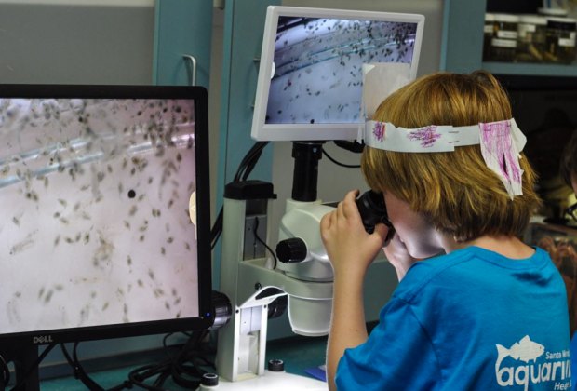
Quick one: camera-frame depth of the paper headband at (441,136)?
In this image, the depth of the paper headband at (441,136) is roughly 1.50 m.
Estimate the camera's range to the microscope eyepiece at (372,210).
The depth of the microscope eyepiece at (372,210) is 1.61 m.
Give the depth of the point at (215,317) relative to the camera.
The camera's distance to the point at (215,317) comes out to 1.73 m.
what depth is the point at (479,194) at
The point at (479,194) is at a depth of 1.50 m.
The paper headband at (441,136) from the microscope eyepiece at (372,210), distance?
The segment joining the paper headband at (441,136) and the microscope eyepiece at (372,210) has a length of 0.15 m.
